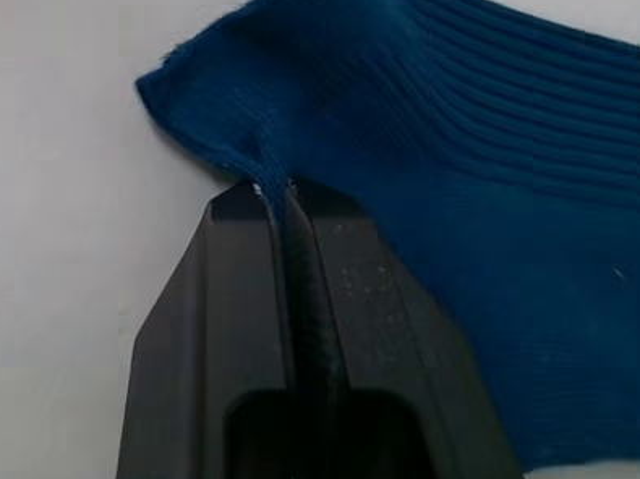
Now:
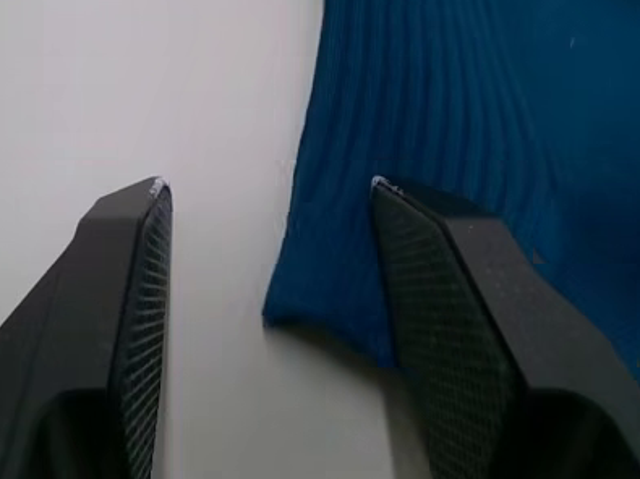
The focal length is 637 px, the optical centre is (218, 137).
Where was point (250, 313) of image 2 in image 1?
moved
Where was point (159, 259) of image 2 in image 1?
on the gripper
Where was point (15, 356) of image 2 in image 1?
on the gripper
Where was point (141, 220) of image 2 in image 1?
on the gripper
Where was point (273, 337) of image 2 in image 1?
moved
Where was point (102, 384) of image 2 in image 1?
on the gripper
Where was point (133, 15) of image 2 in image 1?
out of view
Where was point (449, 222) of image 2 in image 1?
on the gripper
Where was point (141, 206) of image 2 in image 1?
on the gripper
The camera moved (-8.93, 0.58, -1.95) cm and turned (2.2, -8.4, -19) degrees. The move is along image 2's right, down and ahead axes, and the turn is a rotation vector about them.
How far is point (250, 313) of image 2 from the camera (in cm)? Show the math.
Same point in image 1: it moved, so can't triangulate
Depth by eye ≈ 9.5 cm
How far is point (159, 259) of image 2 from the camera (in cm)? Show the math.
Same point in image 1: it moves with the camera, so can't triangulate
Depth by eye ≈ 8.4 cm
